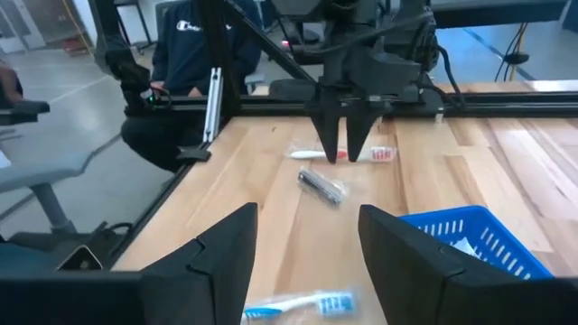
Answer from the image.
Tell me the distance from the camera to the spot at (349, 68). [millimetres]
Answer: around 296 mm
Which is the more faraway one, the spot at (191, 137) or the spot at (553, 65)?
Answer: the spot at (553, 65)
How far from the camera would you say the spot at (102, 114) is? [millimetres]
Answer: around 2765 mm
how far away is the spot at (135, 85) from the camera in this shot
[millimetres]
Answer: around 652 mm
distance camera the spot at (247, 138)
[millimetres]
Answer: around 552 mm
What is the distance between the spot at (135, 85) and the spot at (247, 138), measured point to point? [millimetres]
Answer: around 313 mm
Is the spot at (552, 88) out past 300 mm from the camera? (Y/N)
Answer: Y
